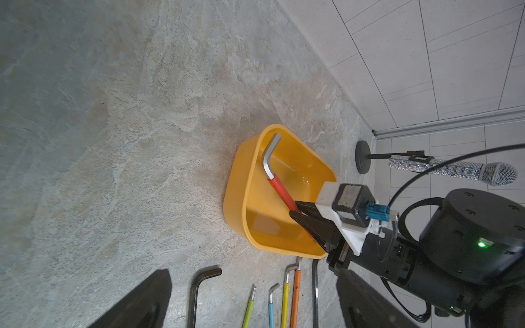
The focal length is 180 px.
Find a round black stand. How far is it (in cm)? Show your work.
Position in the image: (361, 148)
Endpoints: (363, 140), (363, 173)
Apparent size = 173 - 140 = 33 px
True size ≈ 10.9 cm
Distance = focal length × true size / apparent size = 180 × 10.9 / 33 = 59.5 cm
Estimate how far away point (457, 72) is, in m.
0.471
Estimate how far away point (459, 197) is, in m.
0.183
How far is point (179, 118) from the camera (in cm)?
22.7
